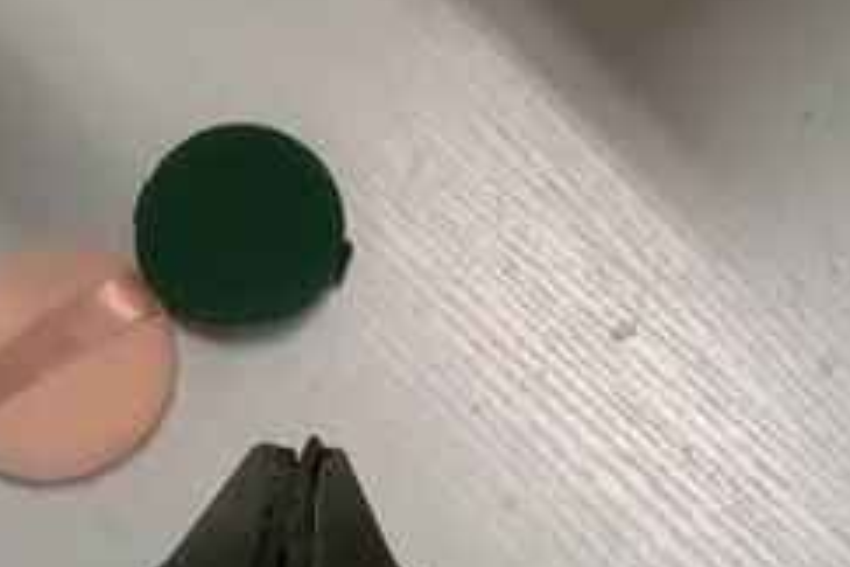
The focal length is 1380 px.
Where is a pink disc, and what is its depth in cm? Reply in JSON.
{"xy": [57, 351], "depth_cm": 32.8}
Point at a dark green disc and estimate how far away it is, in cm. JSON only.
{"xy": [243, 222], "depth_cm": 33.2}
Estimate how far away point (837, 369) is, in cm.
31.4
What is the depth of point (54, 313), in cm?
33.1
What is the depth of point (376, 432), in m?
0.32
